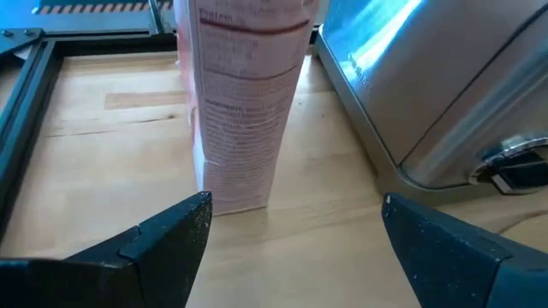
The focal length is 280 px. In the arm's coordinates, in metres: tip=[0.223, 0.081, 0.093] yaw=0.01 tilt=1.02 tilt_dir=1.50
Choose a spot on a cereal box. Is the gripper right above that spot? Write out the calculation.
Cereal box: pixel (244, 102)
Going straight down, the gripper lands at: (271, 280)
Gap right in the image ≈ -0.026 m
Gap up in the image ≈ 0.039 m
Image right, in the arm's axes = (cos(yaw), sin(yaw)) = (cos(0.01), sin(0.01)) = (1.000, 0.010)
Image up, in the arm's axes = (-sin(yaw), cos(yaw)) = (-0.010, 1.000)
Move = gap right * image right + gap up * image up = -0.026 * (1.000, 0.010) + 0.039 * (-0.010, 1.000) = (-0.026, 0.039) m
Target = tip + move = (0.223, 0.081) + (-0.026, 0.039) = (0.197, 0.120) m
Length of the move = sqrt((-0.026)^2 + 0.039^2) = 0.047 m
Lined up (within 0.02 m)? 0.047 >= 0.02, so no
